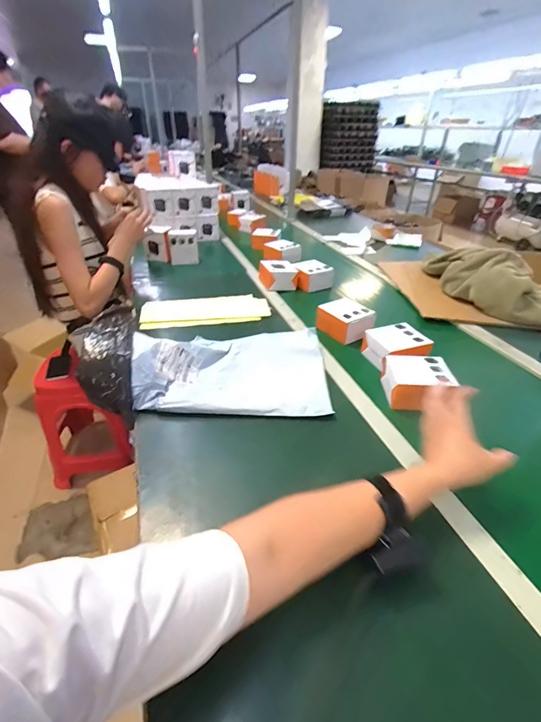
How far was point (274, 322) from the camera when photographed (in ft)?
3.05

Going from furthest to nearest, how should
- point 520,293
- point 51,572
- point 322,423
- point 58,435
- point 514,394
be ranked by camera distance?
point 58,435 > point 520,293 > point 514,394 > point 322,423 > point 51,572

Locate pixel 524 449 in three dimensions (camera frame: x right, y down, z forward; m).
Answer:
(0.535, 0.186, 0.730)

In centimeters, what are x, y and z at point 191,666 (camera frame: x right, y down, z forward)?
(-6.1, 23.4, 26.5)

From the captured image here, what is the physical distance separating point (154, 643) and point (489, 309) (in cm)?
97.5

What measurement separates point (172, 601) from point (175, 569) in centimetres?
2.5

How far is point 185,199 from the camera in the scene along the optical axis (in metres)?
1.35

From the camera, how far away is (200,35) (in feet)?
4.33

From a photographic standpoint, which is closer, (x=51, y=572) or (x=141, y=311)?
(x=51, y=572)

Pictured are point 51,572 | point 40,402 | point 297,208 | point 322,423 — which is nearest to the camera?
point 51,572

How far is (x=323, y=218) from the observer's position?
184.5cm

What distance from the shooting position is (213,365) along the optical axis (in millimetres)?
725

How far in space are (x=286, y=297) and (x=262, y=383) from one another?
506 millimetres

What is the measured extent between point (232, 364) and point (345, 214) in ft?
4.79

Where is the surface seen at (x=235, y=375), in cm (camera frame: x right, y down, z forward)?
(-7.1, 3.0, 69.9)

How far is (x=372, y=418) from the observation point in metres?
0.62

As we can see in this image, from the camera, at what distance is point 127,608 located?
0.23m

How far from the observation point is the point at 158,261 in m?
1.28

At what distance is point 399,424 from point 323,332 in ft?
0.91

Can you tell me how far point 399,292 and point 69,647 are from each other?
1091mm

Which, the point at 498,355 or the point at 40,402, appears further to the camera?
the point at 40,402

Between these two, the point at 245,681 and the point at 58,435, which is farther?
the point at 58,435

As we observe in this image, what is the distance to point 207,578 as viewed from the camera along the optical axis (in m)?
0.28
